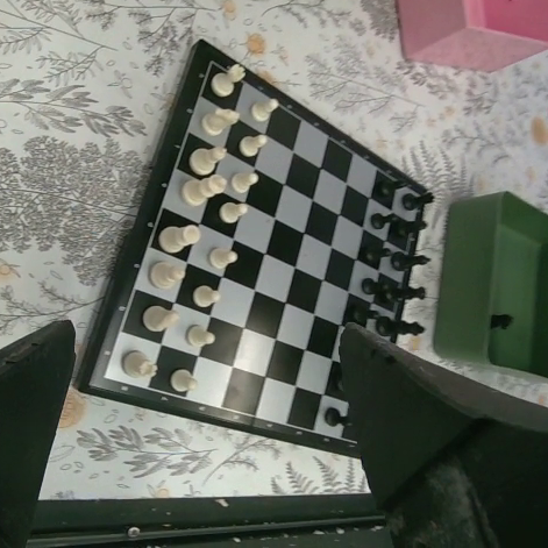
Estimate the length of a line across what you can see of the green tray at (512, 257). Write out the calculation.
True size ~ 20.0 cm
Opposite edges: (506, 366), (526, 202)
Size in pixels = sqrt((526 - 506)**2 + (366 - 202)**2) = 165 px
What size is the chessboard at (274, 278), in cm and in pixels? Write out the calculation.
True size ~ 27.8 cm
Opposite edges: (223, 424), (330, 124)
Size in pixels = sqrt((330 - 223)**2 + (424 - 124)**2) = 319 px
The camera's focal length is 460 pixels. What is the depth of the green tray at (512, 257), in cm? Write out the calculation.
Depth = focal length * true size / size in pixels = 460 * 20.0 / 165 = 55.8 cm
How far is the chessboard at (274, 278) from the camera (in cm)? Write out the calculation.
Depth = focal length * true size / size in pixels = 460 * 27.8 / 319 = 40.1 cm
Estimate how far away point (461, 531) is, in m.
0.072
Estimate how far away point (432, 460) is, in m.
0.080
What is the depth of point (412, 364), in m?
0.100
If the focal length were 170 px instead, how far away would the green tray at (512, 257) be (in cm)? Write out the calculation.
Depth = focal length * true size / size in pixels = 170 * 20.0 / 165 = 20.6 cm
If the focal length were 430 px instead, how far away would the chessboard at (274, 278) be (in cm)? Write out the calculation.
Depth = focal length * true size / size in pixels = 430 * 27.8 / 319 = 37.5 cm
